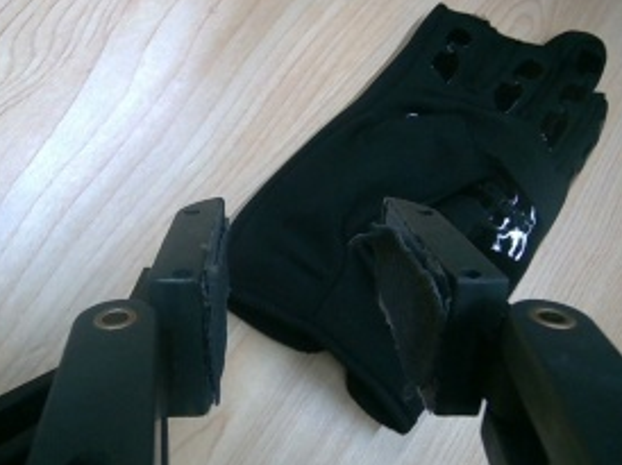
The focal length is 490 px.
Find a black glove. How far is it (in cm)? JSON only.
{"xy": [466, 137], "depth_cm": 20.8}
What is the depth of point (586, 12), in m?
0.264
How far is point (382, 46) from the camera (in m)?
0.233
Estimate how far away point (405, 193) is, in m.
0.195
